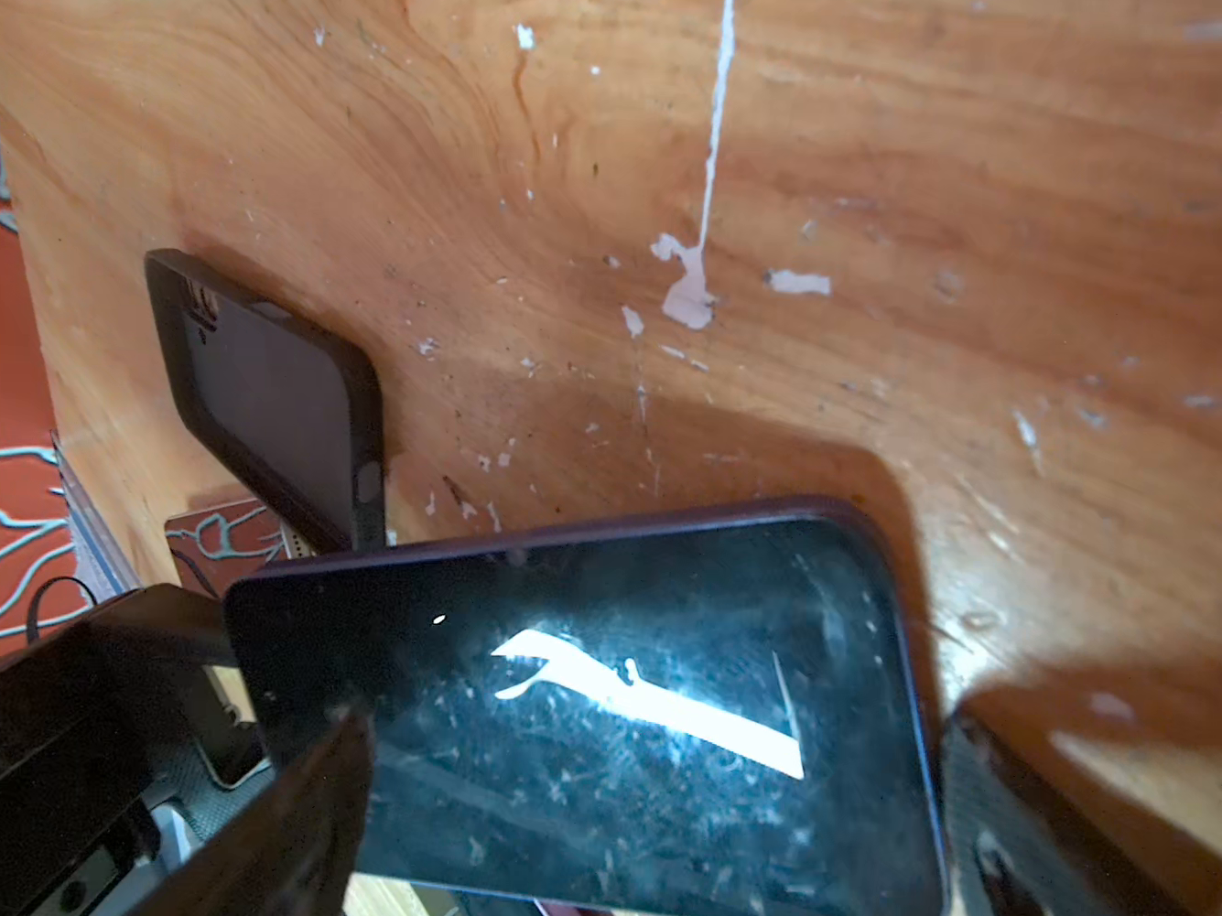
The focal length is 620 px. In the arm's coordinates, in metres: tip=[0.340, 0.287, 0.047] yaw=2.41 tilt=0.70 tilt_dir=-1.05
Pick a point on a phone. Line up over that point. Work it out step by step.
Phone: at (641, 702)
Going straight down, the gripper lands at: (688, 706)
Offset right in the image: about -0.009 m
Offset up in the image: about -0.002 m
Image right, in the arm's axes = (cos(yaw), sin(yaw)) = (cos(2.41), sin(2.41)) = (-0.744, 0.668)
Image up, in the arm's axes = (-sin(yaw), cos(yaw)) = (-0.668, -0.744)
Move = offset right * image right + offset up * image up = -0.009 * (-0.744, 0.668) + (-0.002) * (-0.668, -0.744) = (0.008, -0.005) m
New position = tip + move = (0.340, 0.287) + (0.008, -0.005) = (0.348, 0.282) m
Length of the move = sqrt(0.008^2 + (-0.005)^2) = 0.009 m
Lined up before moving (within 0.02 m)? 0.009 < 0.02, so yes
